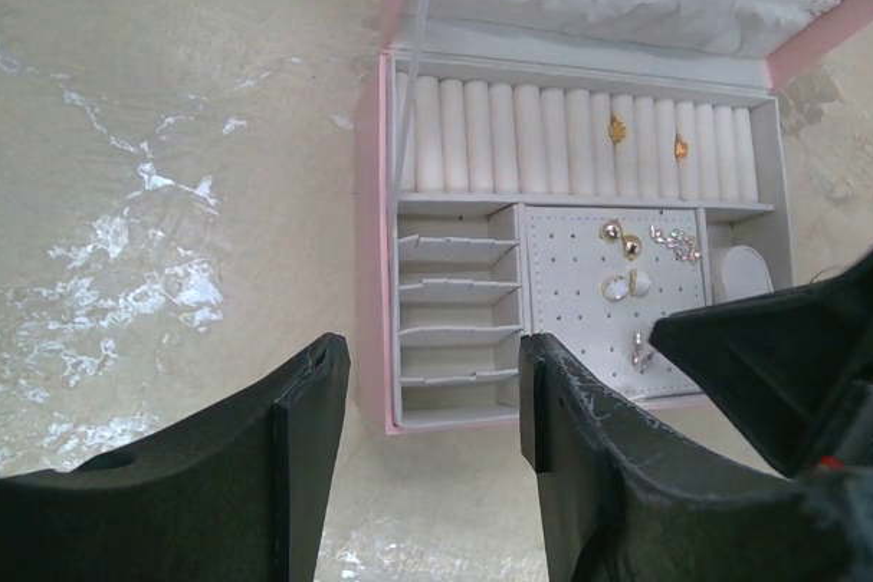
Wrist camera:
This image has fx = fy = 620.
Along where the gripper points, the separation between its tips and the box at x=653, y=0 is 19 centimetres.
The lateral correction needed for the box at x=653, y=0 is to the right.
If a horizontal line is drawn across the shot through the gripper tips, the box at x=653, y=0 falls above it.
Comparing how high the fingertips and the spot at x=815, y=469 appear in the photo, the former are higher.
